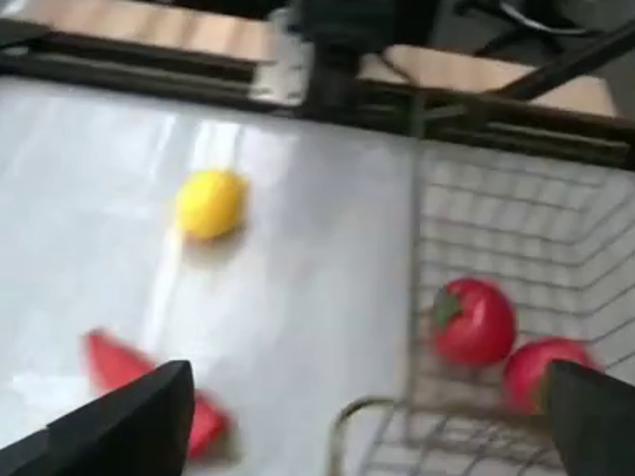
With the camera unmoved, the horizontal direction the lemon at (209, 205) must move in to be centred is right.
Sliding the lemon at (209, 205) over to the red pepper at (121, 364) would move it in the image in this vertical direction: down.
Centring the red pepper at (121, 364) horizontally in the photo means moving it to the right.
